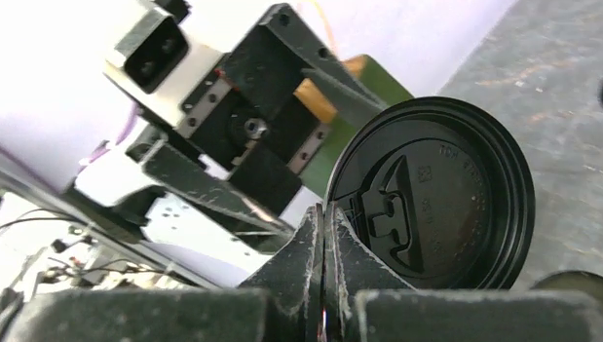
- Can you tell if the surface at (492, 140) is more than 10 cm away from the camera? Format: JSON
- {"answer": true}
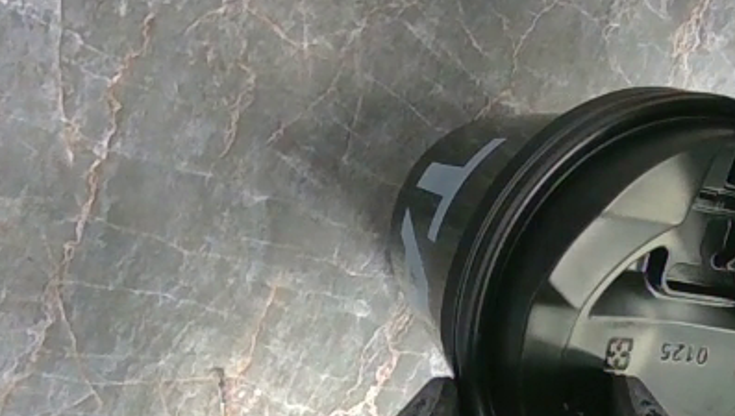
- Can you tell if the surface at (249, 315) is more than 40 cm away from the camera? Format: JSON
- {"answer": false}
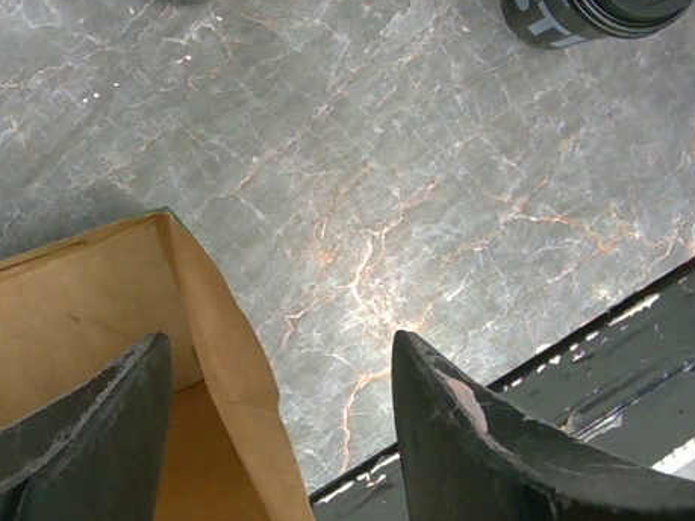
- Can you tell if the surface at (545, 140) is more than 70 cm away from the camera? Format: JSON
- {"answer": false}
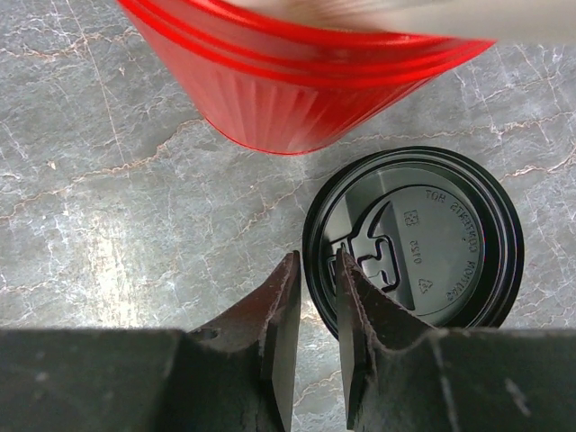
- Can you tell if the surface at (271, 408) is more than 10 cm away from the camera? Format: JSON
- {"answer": false}
